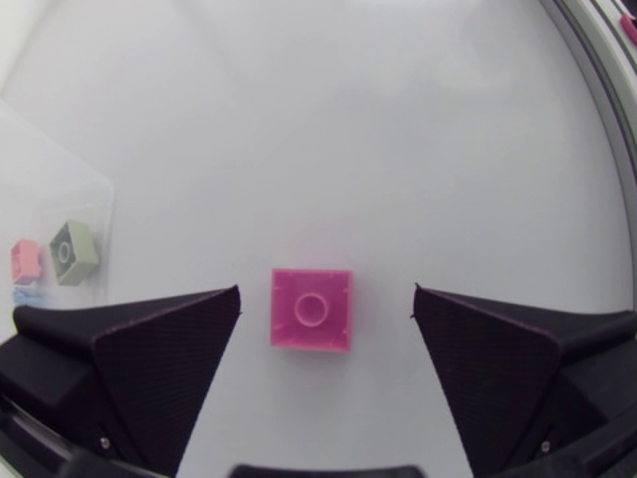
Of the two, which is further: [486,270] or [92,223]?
[92,223]

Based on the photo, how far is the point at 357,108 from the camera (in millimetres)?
144

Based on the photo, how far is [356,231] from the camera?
0.136m

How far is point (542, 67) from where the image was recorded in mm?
129

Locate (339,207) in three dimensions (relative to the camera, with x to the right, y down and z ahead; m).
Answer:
(0.010, -0.014, 0.139)

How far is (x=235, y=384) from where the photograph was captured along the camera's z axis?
13.6cm

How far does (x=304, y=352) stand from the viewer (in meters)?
0.132

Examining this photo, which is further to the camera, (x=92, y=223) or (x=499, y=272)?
(x=92, y=223)

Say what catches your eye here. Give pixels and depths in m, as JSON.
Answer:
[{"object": "pinkish-red duplo brick", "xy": [311, 310], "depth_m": 0.117}]

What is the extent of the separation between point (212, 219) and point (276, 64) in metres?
0.098

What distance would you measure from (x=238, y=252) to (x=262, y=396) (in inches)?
2.86

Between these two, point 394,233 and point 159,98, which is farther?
point 159,98

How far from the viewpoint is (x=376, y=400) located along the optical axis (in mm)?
124

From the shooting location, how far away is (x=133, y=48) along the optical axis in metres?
0.188

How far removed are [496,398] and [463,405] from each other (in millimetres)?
15

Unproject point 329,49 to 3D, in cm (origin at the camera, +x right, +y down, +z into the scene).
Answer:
(0.6, -11.1, 15.2)

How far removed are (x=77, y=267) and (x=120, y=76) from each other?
0.160m

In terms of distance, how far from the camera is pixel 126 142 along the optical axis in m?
0.169
